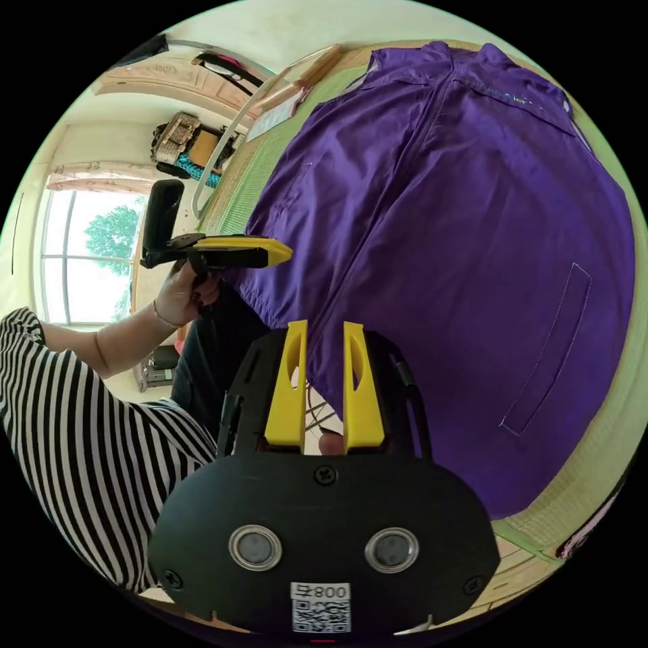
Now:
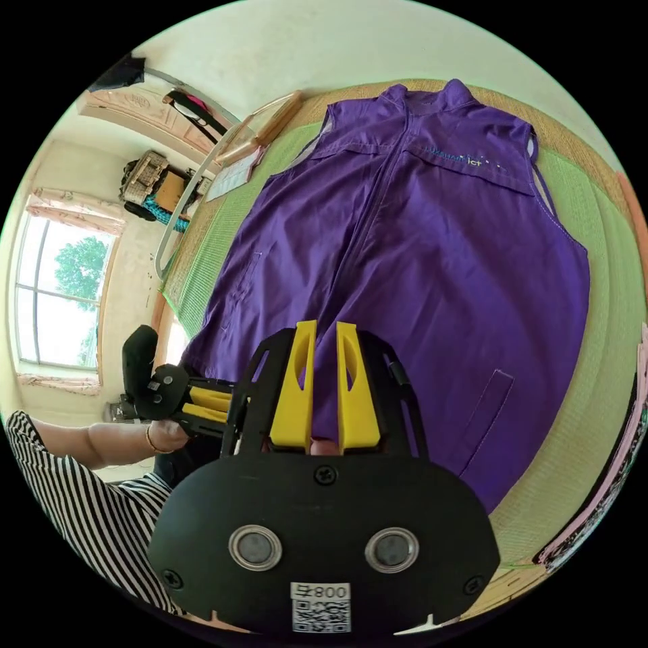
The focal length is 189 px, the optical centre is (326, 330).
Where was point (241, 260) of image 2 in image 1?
[289, 173]
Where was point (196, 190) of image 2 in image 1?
[230, 145]
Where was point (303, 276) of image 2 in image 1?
[360, 171]
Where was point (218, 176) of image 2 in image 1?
[257, 120]
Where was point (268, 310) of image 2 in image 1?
[319, 205]
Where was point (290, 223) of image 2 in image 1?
[343, 134]
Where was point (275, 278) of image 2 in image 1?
[327, 179]
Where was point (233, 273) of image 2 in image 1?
[279, 185]
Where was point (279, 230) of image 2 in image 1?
[331, 141]
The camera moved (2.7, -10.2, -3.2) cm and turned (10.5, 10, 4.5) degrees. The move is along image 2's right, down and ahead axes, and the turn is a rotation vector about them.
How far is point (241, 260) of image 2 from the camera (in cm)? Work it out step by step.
Same point in image 1: (289, 173)
Lens distortion: too large to triangulate
Estimated depth ≈ 37.8 cm
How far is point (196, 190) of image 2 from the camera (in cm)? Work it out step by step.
Same point in image 1: (230, 145)
Lens distortion: too large to triangulate
Estimated depth ≈ 144.2 cm
